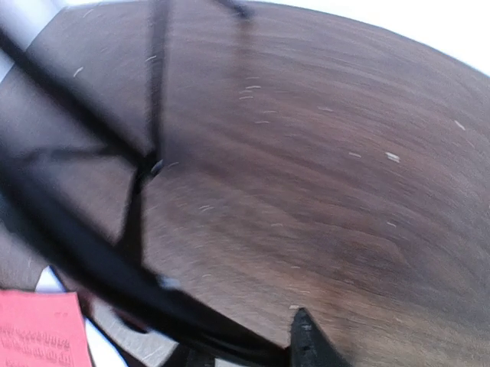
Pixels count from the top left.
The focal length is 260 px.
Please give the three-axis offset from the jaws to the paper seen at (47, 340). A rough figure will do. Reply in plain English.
The gripper-frame move from the fingertips to the paper seen at (47, 340) is 21 cm to the left, 13 cm down and 3 cm forward.
